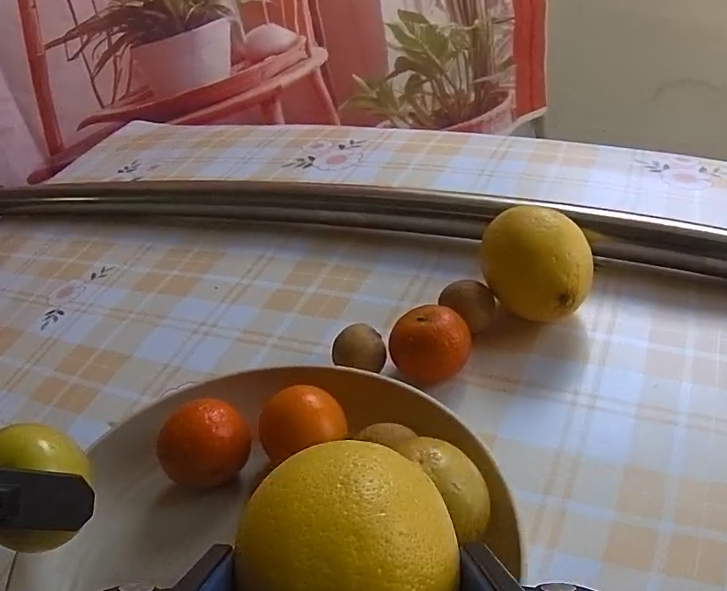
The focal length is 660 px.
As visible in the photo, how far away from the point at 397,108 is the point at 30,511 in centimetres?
100.4

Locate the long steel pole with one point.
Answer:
(288, 202)

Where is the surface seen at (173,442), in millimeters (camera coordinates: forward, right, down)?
(257, -77, 58)

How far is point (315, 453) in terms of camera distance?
0.419 feet

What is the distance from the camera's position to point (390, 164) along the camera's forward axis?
51.3 centimetres

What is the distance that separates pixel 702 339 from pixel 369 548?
26.2cm

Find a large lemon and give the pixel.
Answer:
(346, 564)

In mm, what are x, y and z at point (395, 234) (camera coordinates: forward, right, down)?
(423, 20, -39)

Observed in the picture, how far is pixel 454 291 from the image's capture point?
1.078ft

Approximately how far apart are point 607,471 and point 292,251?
0.247 metres

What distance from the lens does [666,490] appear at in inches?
9.50

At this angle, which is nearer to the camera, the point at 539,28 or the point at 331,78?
the point at 331,78

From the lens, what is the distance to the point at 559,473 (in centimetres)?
25.9

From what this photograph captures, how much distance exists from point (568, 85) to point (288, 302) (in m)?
1.188

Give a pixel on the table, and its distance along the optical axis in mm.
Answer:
(677, 418), 270 mm

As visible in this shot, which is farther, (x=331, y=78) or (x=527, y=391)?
(x=331, y=78)

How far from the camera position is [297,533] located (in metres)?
0.112

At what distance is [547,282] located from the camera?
30.7cm

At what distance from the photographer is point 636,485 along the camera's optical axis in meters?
0.247

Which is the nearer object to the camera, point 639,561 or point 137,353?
point 639,561
